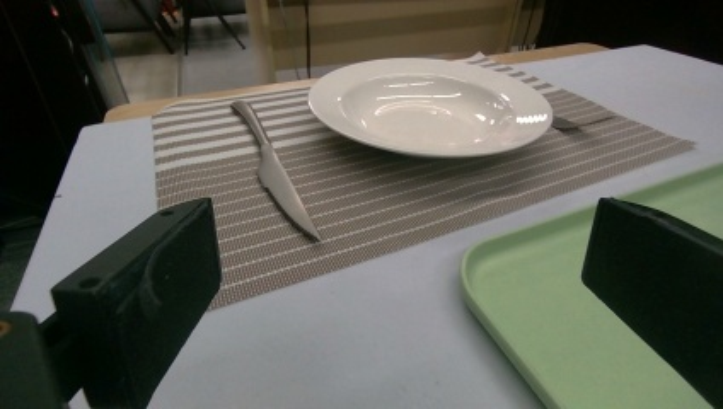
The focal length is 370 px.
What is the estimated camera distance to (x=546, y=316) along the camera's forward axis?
188 millimetres

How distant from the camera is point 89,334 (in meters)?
0.055

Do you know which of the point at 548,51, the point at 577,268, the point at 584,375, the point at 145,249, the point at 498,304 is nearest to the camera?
the point at 145,249

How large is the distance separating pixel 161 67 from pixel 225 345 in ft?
9.484

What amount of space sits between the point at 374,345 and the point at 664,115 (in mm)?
416

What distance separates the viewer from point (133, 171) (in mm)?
291

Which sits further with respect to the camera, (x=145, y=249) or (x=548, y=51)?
(x=548, y=51)

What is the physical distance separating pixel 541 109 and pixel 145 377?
1.089 ft

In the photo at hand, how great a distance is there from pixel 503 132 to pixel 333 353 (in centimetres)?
23.1

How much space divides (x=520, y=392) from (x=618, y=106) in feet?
1.251

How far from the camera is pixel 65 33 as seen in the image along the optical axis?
110.0cm

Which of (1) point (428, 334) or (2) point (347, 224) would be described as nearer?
(1) point (428, 334)

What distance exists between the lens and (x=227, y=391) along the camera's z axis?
0.159 meters

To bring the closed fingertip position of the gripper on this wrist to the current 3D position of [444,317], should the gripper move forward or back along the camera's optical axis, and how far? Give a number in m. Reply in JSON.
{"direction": "forward", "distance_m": 0.078}

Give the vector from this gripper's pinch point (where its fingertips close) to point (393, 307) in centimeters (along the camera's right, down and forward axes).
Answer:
(0.7, 5.2, 8.3)

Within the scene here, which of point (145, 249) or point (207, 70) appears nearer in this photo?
point (145, 249)

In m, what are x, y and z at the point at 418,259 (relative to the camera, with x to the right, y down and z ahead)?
(0.034, 0.033, 0.221)

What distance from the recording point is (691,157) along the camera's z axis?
32.2 centimetres

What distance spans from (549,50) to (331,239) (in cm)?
61.5

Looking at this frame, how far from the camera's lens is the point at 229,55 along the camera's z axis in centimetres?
274.0

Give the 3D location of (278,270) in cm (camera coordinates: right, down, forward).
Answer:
(-4.8, 3.8, 21.3)

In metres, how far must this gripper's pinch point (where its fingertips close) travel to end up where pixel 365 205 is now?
0.150

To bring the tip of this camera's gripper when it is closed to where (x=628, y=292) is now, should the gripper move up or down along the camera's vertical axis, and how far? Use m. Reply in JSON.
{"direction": "down", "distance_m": 0.018}

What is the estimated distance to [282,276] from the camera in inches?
8.24

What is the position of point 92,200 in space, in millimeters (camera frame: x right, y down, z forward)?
(-191, -3, 262)

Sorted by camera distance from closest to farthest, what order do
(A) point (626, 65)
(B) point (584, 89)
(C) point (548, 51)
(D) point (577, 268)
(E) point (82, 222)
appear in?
(D) point (577, 268), (E) point (82, 222), (B) point (584, 89), (A) point (626, 65), (C) point (548, 51)

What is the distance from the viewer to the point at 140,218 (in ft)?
0.806
